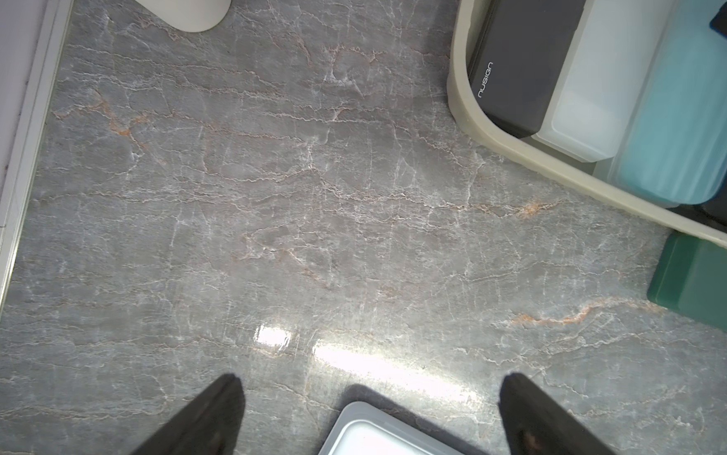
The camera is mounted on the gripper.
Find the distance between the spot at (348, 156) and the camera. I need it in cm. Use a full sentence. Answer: The spot at (348, 156) appears at a camera distance of 25.0 centimeters.
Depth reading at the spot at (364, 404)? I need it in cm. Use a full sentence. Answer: The depth at the spot at (364, 404) is 26.0 centimeters.
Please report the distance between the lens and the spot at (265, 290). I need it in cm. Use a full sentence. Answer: Looking through the camera, the spot at (265, 290) is about 25.2 centimeters away.
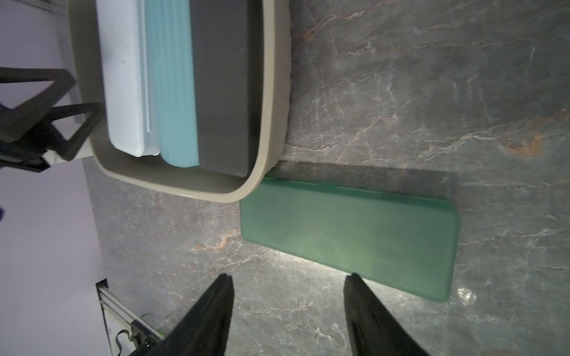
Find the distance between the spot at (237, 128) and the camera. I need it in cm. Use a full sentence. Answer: The spot at (237, 128) appears at a camera distance of 16.5 centimeters.
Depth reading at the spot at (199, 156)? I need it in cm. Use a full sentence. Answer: The depth at the spot at (199, 156) is 19.7 centimeters.
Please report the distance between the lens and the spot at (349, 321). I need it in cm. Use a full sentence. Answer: Looking through the camera, the spot at (349, 321) is about 8.3 centimeters away.
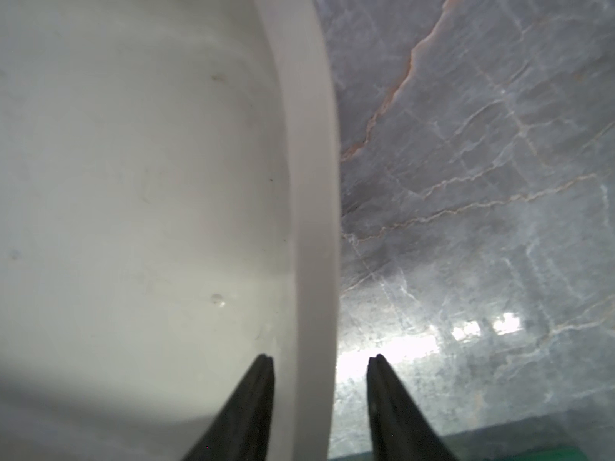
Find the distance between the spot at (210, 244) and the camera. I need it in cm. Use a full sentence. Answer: The spot at (210, 244) appears at a camera distance of 12.1 centimeters.
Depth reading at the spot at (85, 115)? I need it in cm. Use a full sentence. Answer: The depth at the spot at (85, 115) is 11.0 centimeters.
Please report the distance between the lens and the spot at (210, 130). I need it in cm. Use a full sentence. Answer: Looking through the camera, the spot at (210, 130) is about 10.6 centimeters away.
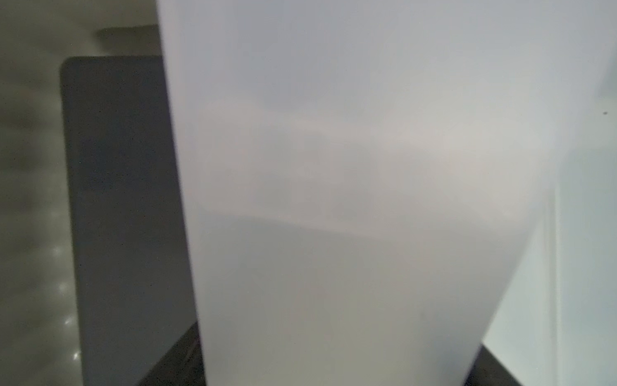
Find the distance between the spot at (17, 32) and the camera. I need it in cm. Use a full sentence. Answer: The spot at (17, 32) appears at a camera distance of 11.4 centimeters.
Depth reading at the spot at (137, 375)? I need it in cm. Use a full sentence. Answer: The depth at the spot at (137, 375) is 13.5 centimeters.
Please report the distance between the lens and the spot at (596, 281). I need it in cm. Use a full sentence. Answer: Looking through the camera, the spot at (596, 281) is about 13.7 centimeters away.
